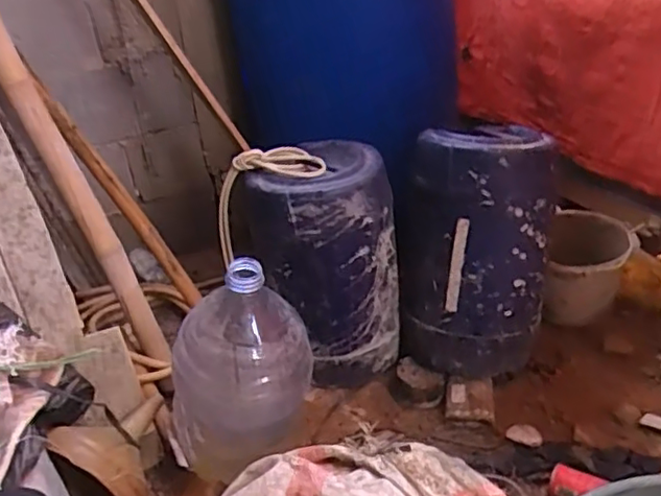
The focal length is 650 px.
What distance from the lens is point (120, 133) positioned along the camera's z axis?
1952 mm

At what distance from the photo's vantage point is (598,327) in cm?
155.1

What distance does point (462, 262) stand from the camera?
1286 mm

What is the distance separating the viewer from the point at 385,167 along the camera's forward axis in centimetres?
133.6

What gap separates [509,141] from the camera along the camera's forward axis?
1.294 m

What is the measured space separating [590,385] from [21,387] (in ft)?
3.737

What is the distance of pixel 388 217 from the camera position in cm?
136.1

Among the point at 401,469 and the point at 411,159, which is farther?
the point at 411,159

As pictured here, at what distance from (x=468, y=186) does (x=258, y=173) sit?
43.0 cm

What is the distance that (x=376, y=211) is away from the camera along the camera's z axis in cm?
132.2

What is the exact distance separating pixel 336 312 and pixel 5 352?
0.655 meters

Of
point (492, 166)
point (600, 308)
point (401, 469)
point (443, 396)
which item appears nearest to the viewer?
point (401, 469)

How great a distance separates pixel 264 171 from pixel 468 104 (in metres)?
1.045

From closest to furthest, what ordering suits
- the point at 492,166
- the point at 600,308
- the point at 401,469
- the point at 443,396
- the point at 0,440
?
the point at 0,440 < the point at 401,469 < the point at 492,166 < the point at 443,396 < the point at 600,308

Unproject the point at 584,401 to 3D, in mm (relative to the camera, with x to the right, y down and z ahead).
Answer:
(556, 336, 1417)

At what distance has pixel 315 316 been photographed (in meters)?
1.369

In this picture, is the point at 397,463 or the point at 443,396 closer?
the point at 397,463

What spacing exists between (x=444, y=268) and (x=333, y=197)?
28.3cm

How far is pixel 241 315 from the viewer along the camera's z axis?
106.0 centimetres

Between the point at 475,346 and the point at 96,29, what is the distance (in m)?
1.338

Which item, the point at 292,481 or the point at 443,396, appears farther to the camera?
the point at 443,396

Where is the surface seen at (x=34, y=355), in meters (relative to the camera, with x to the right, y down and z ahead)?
(-0.432, 0.157, 0.943)

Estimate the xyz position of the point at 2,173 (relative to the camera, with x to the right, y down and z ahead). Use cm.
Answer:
(-65.2, -14.8, 128.4)
